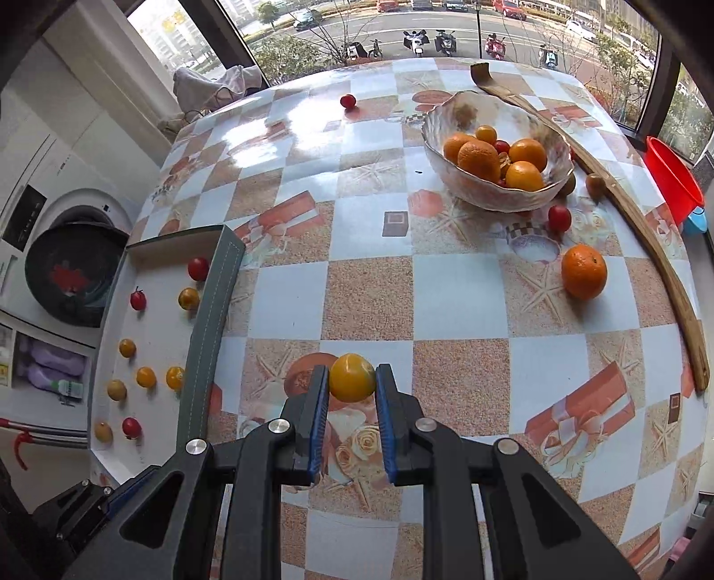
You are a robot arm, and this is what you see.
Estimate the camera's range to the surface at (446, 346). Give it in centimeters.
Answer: 17.2
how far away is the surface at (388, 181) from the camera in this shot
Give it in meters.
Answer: 0.229
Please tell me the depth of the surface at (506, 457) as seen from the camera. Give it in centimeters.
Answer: 6.2
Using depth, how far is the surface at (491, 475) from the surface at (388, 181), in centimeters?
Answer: 23.3
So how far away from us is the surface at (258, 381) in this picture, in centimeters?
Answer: 20.0
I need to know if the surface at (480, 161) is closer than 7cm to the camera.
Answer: no
